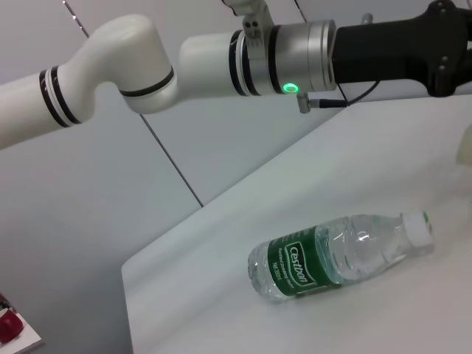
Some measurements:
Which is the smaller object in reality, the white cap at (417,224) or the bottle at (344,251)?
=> The white cap
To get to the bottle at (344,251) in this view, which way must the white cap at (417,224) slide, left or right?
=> Left
